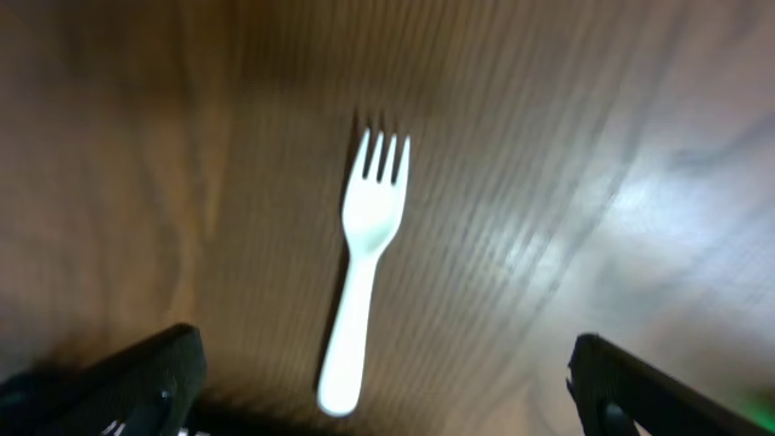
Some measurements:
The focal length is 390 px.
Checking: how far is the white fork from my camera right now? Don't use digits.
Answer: seventeen centimetres
